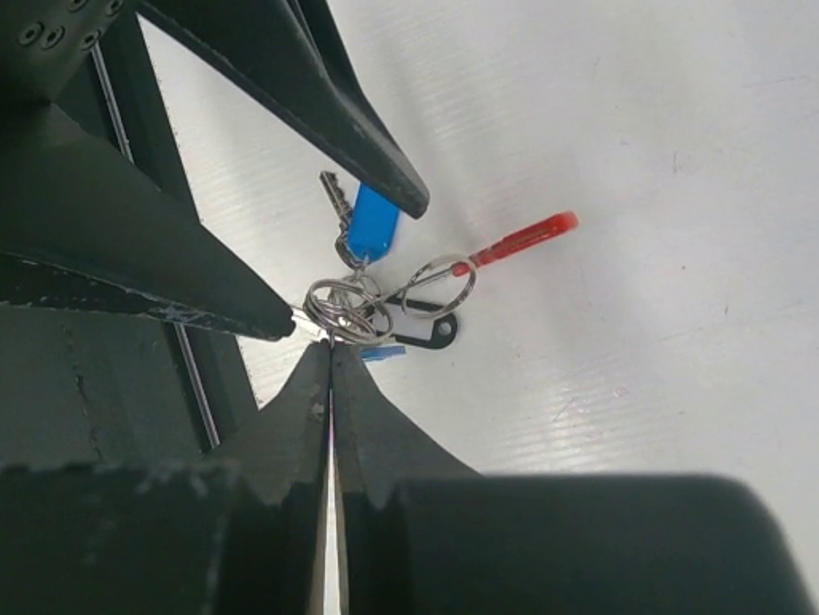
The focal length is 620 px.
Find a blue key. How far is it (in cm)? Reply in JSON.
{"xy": [375, 215], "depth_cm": 30.4}
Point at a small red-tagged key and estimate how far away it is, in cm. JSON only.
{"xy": [552, 231], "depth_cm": 28.3}
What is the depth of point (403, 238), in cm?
30.5
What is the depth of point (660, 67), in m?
0.275
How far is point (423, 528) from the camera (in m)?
0.032
